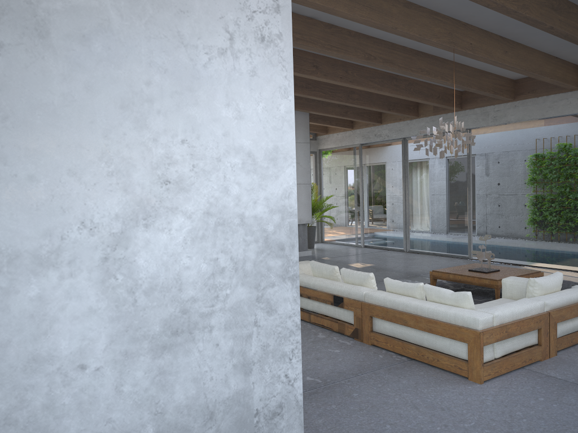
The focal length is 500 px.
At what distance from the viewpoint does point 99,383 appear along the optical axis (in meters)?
1.49

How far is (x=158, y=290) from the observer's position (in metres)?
1.58

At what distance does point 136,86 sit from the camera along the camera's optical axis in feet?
5.00

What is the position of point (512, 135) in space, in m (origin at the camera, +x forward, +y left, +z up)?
(14.06, -6.29, 2.29)

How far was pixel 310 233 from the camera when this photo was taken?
43.5ft

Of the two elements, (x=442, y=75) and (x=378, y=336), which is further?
(x=442, y=75)

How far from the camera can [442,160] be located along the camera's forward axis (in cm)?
1105

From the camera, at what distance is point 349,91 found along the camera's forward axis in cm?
1021

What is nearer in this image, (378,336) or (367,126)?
(378,336)

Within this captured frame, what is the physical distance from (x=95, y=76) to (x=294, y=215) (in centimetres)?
81

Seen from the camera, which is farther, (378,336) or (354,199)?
(354,199)

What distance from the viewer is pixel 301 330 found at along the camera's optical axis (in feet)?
18.4

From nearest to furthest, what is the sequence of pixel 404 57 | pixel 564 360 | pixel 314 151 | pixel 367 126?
1. pixel 564 360
2. pixel 404 57
3. pixel 367 126
4. pixel 314 151

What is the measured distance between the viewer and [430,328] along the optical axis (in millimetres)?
4335

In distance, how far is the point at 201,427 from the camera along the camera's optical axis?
167cm

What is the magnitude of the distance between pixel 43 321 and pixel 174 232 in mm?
450

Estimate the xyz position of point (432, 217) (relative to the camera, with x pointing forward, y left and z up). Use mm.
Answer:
(11361, -3261, -19)

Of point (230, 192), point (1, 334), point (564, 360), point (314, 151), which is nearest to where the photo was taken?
point (1, 334)

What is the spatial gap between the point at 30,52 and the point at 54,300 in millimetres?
688

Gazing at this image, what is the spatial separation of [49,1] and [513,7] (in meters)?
5.27

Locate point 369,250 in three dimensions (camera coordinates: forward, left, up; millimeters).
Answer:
(12576, -2021, -858)

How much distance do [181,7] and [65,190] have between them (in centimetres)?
68

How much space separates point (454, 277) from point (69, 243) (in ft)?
20.6
